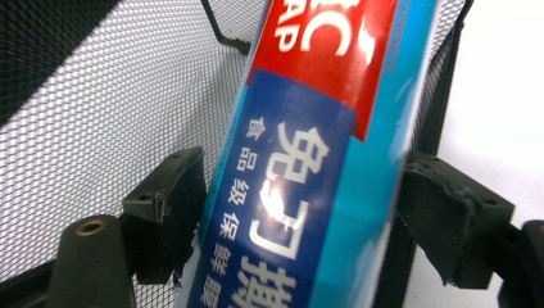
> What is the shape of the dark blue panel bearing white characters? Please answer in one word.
Rectangular
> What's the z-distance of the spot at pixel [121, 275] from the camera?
52mm or so.
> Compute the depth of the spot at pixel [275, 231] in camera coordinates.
Roughly 60mm from the viewpoint.
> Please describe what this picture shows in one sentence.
A long blue and red package printed with white Chinese characters is positioned between black gripper fingers, with grey mesh fabric behind it.
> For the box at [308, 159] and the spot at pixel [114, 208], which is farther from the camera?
The spot at pixel [114, 208].
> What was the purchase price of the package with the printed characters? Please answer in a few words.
The photo cannot tell.
